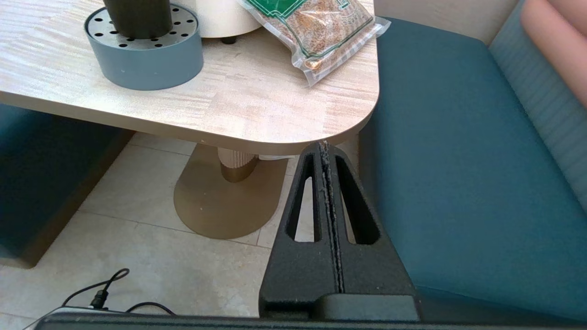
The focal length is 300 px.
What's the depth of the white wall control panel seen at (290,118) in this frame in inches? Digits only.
no white wall control panel visible
The table seen at (257,106) — depth in inches? Digits only.
13.3
